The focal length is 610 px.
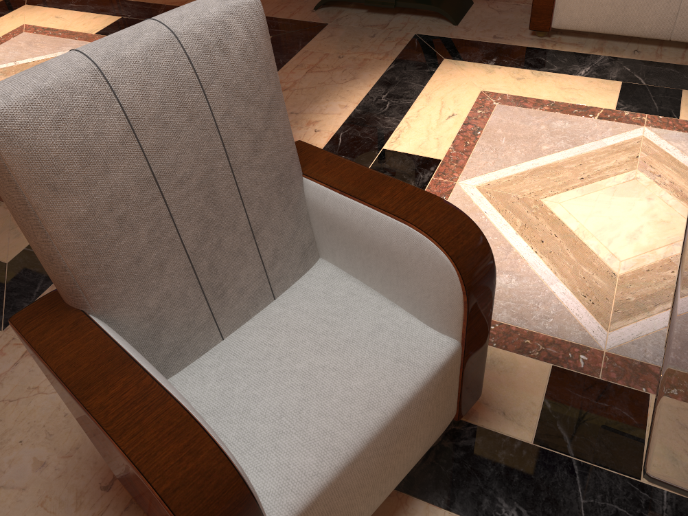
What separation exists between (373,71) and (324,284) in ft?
5.82

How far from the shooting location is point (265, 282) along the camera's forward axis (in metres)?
1.31

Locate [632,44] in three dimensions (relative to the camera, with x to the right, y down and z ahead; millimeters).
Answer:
(1370, -1016, 2862)

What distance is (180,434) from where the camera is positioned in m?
0.87

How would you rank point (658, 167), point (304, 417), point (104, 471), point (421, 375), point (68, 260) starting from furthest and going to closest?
point (658, 167) → point (104, 471) → point (421, 375) → point (304, 417) → point (68, 260)

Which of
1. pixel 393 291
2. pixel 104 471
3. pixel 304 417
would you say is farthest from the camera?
pixel 104 471

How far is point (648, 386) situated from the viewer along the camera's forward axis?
1.55 meters

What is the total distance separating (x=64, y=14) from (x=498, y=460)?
3.65 meters

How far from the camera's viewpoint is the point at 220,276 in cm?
122

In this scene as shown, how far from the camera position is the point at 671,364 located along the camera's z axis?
1021 millimetres

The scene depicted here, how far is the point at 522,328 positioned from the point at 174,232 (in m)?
1.04

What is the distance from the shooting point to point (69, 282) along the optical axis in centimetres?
105

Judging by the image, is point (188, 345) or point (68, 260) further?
point (188, 345)

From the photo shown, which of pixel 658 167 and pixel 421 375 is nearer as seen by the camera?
pixel 421 375

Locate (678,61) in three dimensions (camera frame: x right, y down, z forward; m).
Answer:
(1.51, -0.88, 2.71)

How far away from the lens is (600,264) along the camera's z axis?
1862 mm

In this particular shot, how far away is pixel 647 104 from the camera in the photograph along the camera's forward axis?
2478 mm

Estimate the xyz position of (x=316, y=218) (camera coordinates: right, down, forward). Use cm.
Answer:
(-6, -9, 136)

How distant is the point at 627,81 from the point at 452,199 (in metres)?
1.13

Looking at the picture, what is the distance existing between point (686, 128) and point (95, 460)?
2324 mm

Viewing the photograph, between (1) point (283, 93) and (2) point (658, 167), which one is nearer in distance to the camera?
(2) point (658, 167)

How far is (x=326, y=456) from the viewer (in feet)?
3.57

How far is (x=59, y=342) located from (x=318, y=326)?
0.49 m
